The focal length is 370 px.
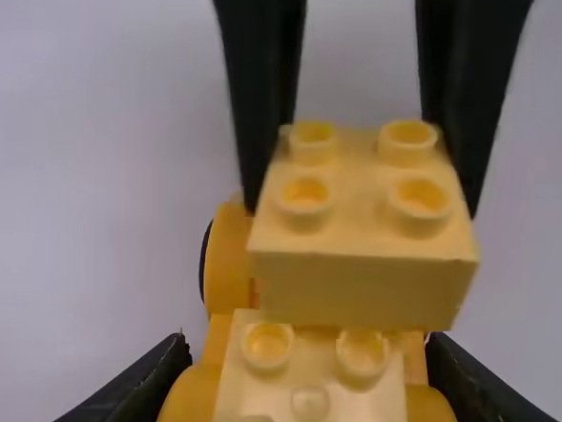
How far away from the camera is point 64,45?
0.705ft

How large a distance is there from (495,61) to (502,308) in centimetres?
8.1

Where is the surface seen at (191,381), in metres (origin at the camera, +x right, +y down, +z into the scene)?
(-0.018, 0.034, 0.073)

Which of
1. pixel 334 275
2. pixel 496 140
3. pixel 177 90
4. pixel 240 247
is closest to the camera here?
pixel 334 275

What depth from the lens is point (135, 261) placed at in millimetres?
125

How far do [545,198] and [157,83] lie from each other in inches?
7.06

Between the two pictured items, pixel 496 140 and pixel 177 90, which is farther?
pixel 177 90

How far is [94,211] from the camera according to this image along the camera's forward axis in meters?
0.139

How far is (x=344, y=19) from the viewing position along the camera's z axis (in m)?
0.225

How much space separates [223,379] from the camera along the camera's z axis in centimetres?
6.5

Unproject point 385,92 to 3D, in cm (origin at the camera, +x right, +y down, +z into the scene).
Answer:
(5.0, -5.7, 17.9)

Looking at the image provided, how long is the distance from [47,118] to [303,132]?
151 millimetres

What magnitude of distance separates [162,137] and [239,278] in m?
0.099

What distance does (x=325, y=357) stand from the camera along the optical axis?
0.218ft

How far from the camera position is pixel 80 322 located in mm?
113

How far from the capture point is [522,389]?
0.095 m

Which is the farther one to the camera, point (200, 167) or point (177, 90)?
point (177, 90)

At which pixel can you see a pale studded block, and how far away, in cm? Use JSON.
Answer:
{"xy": [309, 403], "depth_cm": 6.3}
